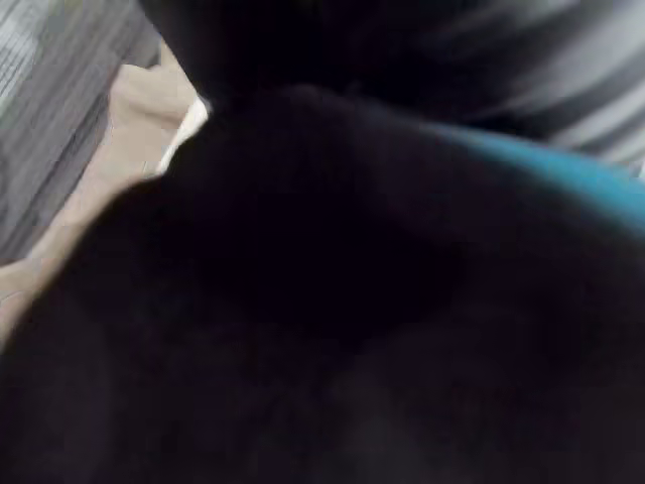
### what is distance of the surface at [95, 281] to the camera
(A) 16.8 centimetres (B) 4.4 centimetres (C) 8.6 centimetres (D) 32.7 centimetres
B

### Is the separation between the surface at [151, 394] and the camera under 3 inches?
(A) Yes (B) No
A

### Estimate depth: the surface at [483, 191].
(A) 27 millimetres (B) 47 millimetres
B

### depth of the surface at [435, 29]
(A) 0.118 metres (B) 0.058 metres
B

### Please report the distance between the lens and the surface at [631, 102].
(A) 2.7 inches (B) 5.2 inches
A

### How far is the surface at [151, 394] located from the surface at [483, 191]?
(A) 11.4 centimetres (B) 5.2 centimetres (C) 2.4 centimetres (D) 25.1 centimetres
B

